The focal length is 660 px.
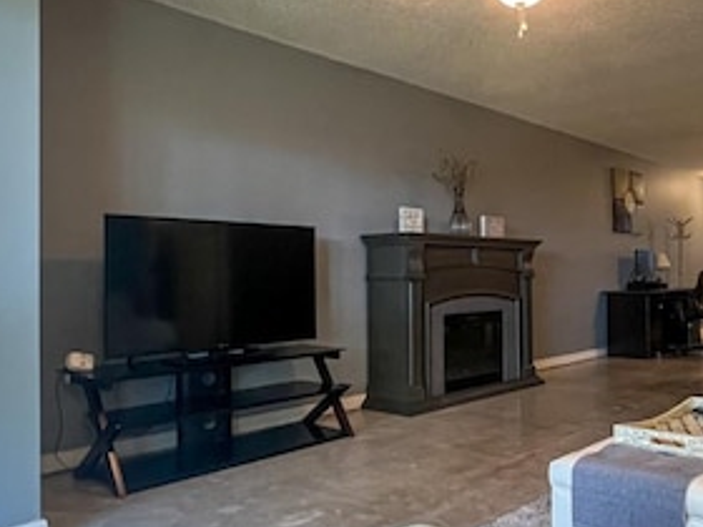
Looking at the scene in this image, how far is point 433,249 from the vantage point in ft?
15.8

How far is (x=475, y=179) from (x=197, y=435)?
313 cm

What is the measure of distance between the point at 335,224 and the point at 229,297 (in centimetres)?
122

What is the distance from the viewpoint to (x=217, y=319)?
3.84 metres

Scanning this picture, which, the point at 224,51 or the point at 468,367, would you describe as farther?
the point at 468,367

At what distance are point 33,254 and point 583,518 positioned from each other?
2.15 metres

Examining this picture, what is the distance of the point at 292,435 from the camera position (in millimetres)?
4146

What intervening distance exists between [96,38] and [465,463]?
2947 millimetres

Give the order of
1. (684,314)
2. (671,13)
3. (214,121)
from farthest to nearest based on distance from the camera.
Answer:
(684,314) → (214,121) → (671,13)

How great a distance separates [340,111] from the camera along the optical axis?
16.1ft

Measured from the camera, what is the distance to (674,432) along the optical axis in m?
1.93

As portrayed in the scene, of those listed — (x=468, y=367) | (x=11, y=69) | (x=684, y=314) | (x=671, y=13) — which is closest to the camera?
(x=11, y=69)

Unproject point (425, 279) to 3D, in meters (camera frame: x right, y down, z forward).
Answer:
(0.58, 0.12, 4.75)

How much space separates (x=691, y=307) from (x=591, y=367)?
6.02ft

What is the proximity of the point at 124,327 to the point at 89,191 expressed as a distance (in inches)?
31.4

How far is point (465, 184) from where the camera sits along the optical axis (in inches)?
225

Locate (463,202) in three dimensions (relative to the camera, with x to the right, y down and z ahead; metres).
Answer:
(0.99, -0.52, 5.57)

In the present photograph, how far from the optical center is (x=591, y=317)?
7009 millimetres

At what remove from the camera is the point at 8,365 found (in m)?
2.70

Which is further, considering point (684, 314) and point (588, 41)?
point (684, 314)

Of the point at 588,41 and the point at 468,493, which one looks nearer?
the point at 468,493

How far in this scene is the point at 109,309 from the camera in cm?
354

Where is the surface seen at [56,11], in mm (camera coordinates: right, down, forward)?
(-1397, -1266, 3795)
